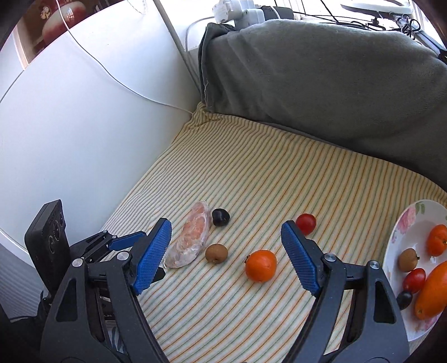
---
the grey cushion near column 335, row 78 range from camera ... 15.5 cm
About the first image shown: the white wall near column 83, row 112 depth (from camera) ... 22.3 cm
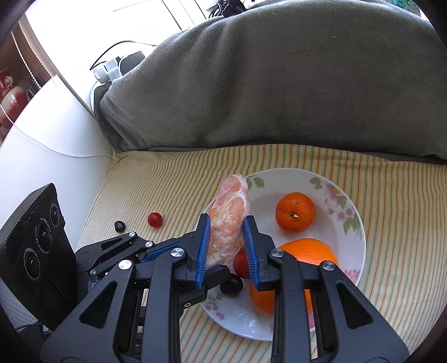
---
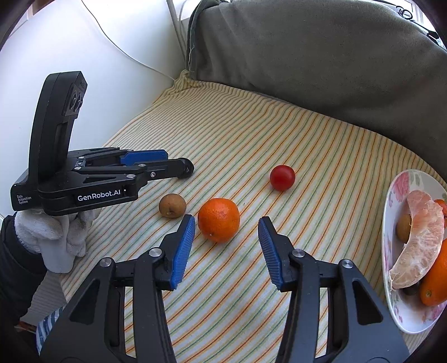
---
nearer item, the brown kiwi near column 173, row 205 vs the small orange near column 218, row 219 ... the small orange
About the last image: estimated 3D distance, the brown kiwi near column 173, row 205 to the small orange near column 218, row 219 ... 5.6 cm
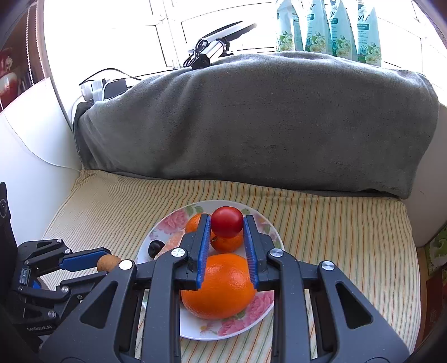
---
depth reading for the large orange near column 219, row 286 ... 11.8 cm
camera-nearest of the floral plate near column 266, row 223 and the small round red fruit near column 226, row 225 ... the small round red fruit
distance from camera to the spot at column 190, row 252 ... 8.0 cm
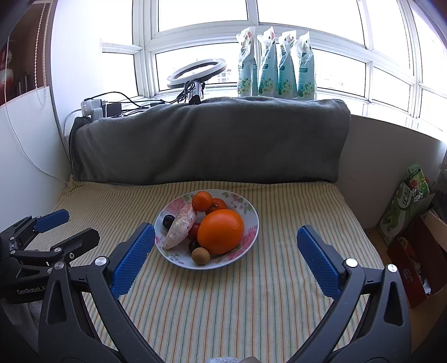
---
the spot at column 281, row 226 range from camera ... 29.0 cm
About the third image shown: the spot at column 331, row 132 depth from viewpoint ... 19.7 cm
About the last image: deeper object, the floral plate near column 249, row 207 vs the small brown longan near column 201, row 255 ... the floral plate
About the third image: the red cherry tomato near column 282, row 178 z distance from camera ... 15.5 cm
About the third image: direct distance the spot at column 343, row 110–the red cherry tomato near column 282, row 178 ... 16.2 cm
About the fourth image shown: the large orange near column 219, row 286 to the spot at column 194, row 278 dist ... 6.9 cm
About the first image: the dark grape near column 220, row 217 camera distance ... 22.5 cm
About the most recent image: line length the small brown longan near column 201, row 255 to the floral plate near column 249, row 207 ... 12.9 cm
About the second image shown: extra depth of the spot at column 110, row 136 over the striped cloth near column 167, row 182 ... 7.8 cm
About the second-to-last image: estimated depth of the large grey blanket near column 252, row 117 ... 20.2 cm
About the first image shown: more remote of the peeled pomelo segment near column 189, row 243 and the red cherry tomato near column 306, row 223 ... the peeled pomelo segment
